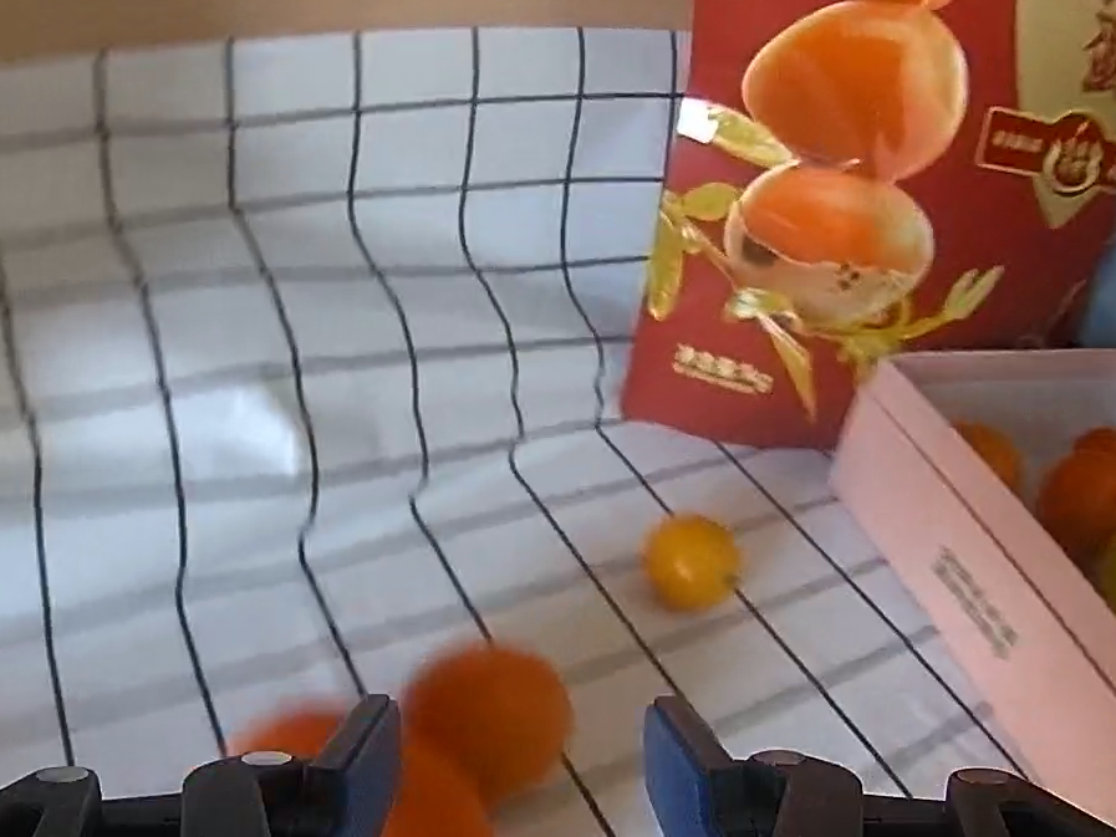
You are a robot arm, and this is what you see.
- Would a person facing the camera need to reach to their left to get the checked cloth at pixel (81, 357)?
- No.
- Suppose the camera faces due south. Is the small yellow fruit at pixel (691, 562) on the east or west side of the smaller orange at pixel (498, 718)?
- West.
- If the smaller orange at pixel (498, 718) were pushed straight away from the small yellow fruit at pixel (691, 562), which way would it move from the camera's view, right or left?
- Left.
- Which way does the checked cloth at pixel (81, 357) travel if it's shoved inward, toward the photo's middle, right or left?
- Right.
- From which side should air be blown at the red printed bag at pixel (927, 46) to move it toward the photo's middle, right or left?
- Right.
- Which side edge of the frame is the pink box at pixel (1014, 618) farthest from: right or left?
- Left.
